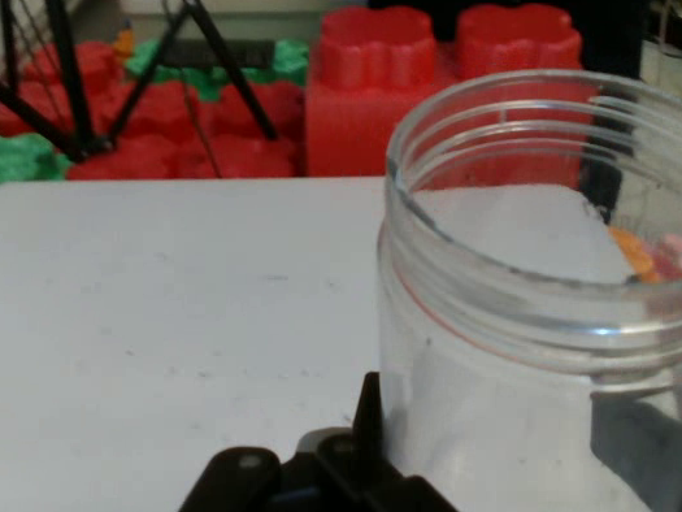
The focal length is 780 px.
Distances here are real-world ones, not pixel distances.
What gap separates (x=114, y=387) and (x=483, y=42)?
509 mm

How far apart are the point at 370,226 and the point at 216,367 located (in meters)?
0.219

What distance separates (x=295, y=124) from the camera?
1.027 metres

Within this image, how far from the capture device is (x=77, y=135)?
3.013 feet

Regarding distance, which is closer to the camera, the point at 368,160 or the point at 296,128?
the point at 368,160

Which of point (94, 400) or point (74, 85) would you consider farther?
point (74, 85)

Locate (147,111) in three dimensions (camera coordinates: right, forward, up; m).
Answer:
(-0.254, 1.047, 0.191)

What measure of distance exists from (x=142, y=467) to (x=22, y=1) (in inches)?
32.97

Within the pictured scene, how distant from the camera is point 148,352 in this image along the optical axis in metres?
0.600

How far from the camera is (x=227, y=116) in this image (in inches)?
41.02

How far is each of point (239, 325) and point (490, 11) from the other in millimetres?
486

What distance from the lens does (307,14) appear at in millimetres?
1268

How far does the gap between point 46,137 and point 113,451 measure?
1.622 ft

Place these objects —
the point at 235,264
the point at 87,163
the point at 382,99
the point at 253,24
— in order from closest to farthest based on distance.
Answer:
1. the point at 235,264
2. the point at 382,99
3. the point at 87,163
4. the point at 253,24

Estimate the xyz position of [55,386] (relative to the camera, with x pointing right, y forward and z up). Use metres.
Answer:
(-0.206, 0.571, -0.095)

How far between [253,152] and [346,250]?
0.300 metres

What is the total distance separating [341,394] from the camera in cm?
56.0

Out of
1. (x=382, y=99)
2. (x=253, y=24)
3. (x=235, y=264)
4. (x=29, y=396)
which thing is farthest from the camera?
(x=253, y=24)

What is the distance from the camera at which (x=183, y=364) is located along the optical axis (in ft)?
1.932

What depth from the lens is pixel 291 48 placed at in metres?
1.218

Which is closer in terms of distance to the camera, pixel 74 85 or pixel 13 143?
pixel 74 85

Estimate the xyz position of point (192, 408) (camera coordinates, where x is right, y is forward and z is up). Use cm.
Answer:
(-10.4, 55.3, -10.8)

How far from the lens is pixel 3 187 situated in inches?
31.42
